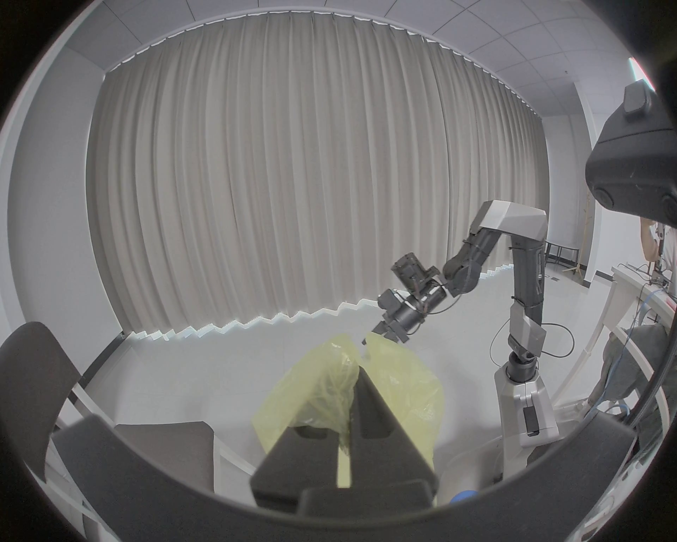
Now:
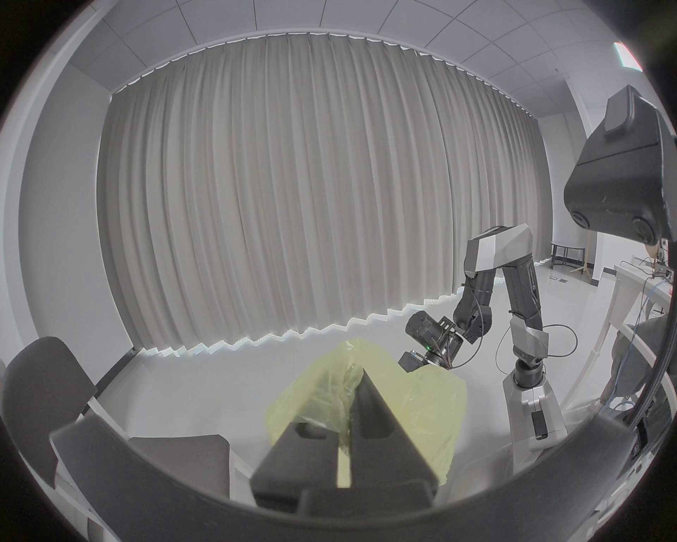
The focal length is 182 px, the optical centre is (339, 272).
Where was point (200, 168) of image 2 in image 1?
[191, 145]
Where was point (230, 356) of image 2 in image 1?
[219, 339]
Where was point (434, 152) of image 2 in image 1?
[434, 140]
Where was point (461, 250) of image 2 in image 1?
[456, 240]
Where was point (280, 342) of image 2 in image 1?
[269, 325]
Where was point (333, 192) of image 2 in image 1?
[329, 174]
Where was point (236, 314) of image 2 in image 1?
[225, 296]
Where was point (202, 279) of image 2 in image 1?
[191, 261]
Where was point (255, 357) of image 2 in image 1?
[244, 340]
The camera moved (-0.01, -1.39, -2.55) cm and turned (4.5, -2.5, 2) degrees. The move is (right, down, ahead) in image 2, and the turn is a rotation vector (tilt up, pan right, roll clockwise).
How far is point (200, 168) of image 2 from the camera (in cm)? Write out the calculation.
Match in image 1: (191, 145)
Lens distortion: too large to triangulate
Depth by eye ≈ 106.4 cm
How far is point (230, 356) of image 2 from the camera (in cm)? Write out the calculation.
Match in image 1: (219, 339)
Lens distortion: too large to triangulate
Depth by eye ≈ 126.9 cm
